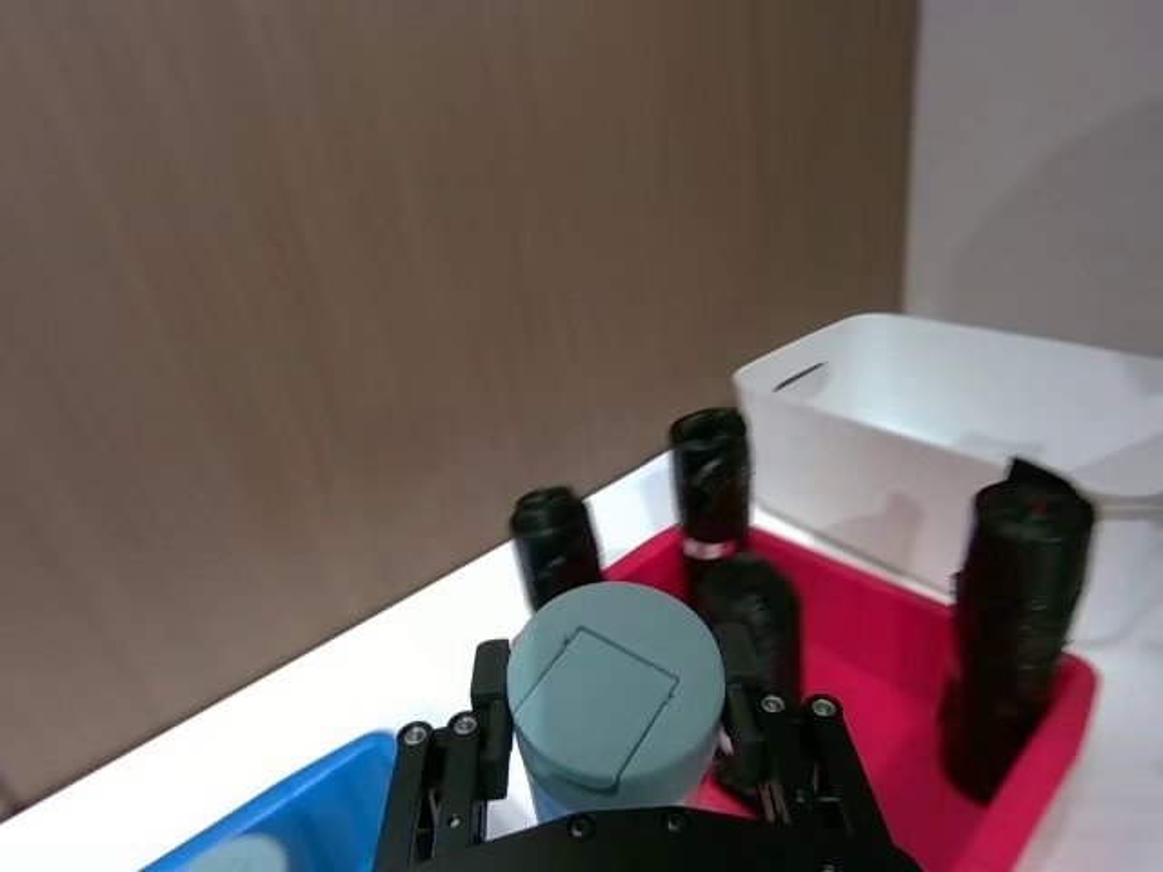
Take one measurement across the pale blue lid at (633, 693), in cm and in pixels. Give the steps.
True span ≈ 4.9 cm
Edge pixels: (510, 705), (723, 686)
Span in pixels = √((723 − 510)² + (705 − 686)²) = 214 px
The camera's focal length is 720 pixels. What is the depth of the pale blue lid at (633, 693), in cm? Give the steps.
Distance = focal length × true span ÷ span in pixels = 720 × 4.9 ÷ 214 = 16.5 cm
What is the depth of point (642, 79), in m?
0.582
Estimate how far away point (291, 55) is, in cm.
41.6
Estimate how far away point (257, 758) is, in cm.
44.2
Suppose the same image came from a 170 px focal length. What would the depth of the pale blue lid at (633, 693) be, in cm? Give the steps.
Distance = focal length × true span ÷ span in pixels = 170 × 4.9 ÷ 214 = 3.9 cm
